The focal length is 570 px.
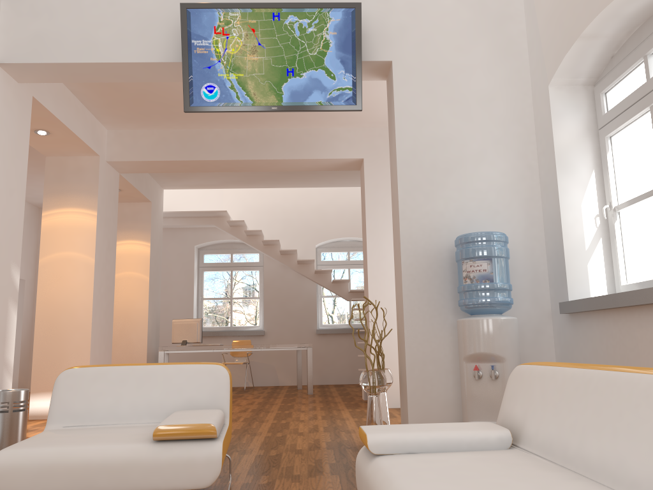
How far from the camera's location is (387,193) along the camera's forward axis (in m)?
6.92

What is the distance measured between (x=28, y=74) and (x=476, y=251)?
386 centimetres

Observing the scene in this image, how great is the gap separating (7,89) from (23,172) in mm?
694

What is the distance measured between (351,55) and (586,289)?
8.09 ft

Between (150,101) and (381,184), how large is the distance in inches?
111

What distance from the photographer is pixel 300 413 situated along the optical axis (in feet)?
20.4

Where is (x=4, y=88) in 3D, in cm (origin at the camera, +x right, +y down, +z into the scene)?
(-262, -127, 459)

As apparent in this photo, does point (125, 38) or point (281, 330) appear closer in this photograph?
point (125, 38)

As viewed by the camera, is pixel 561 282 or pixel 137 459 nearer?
pixel 137 459

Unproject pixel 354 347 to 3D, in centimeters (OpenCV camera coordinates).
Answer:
(53, 190, 1049)

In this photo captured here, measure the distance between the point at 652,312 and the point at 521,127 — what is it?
199cm

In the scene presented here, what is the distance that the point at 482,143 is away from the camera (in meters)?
4.48

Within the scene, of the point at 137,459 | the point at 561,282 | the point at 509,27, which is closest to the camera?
the point at 137,459

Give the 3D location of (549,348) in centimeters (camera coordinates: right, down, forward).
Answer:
(166, 77, 422)

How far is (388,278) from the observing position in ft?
22.1

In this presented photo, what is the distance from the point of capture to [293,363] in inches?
410

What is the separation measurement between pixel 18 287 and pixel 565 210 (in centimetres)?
442

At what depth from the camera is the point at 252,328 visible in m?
10.8

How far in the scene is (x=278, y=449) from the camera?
4.10 metres

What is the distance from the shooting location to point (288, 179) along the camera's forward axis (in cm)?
922

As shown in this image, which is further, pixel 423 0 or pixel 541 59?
pixel 423 0

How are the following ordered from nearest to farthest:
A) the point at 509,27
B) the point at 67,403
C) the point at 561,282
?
1. the point at 67,403
2. the point at 561,282
3. the point at 509,27

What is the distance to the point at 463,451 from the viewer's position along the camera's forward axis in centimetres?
202
